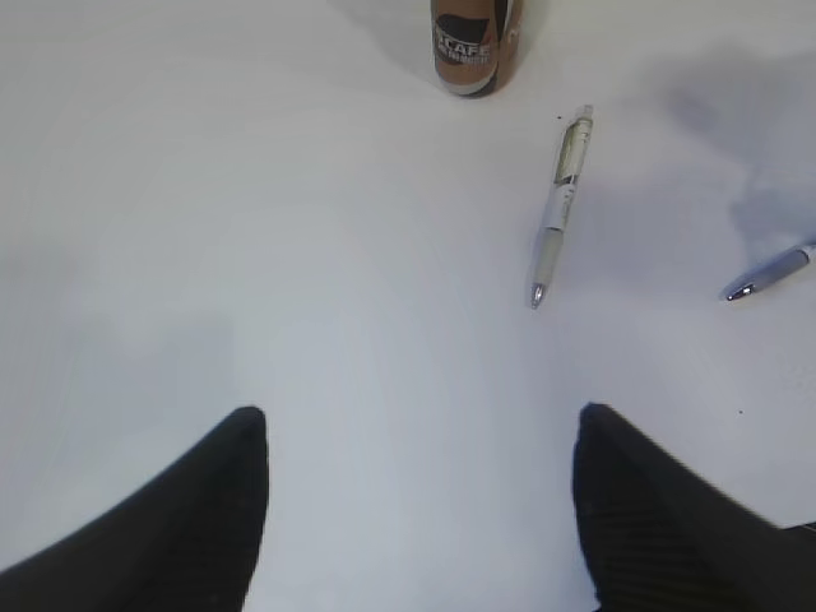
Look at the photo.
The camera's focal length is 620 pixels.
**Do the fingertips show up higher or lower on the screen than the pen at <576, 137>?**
lower

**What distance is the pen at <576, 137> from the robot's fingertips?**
roughly 35.1 cm

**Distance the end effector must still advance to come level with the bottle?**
roughly 30.3 cm

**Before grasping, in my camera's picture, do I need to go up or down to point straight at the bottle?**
up

